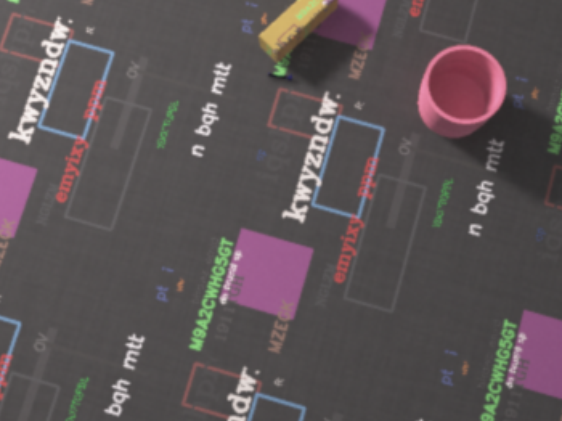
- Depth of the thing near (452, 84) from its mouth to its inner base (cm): 5
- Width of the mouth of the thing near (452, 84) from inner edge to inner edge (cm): 6
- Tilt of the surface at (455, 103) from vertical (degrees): 90
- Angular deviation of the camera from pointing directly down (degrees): 11
